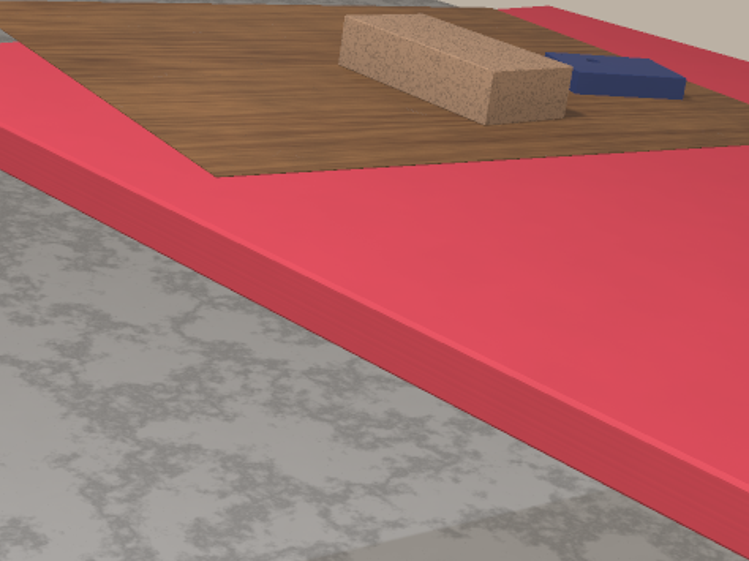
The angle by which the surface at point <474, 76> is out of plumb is 0 deg.
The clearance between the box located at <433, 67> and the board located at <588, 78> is 71 mm.
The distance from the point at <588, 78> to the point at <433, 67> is 161 mm.
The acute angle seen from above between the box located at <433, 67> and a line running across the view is 50 deg.
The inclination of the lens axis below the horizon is 21 deg.
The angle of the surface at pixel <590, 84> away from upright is 0 deg.
